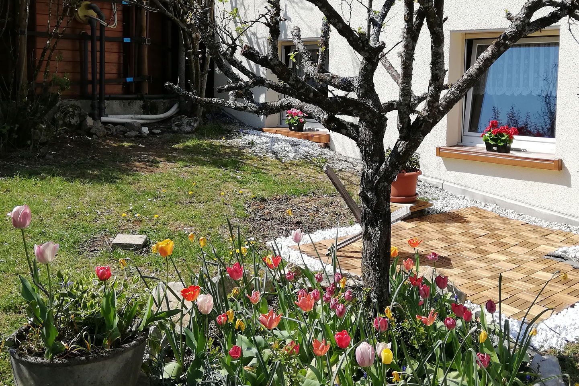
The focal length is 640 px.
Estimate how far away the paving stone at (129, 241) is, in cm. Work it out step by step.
Opposite edges: (112, 241), (147, 243)
Actual size ~ 25.4 cm
Size in pixels = sqrt((147 - 112)**2 + (243 - 241)**2) = 35 px
Depth = focal length * actual size / size in pixels = 640 * 25.4 / 35 = 464.5 cm
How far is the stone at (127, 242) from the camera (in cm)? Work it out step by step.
Opposite edges: (112, 240), (147, 243)
Actual size ~ 25.4 cm
Size in pixels = sqrt((147 - 112)**2 + (243 - 240)**2) = 35 px
Depth = focal length * actual size / size in pixels = 640 * 25.4 / 35 = 464.5 cm
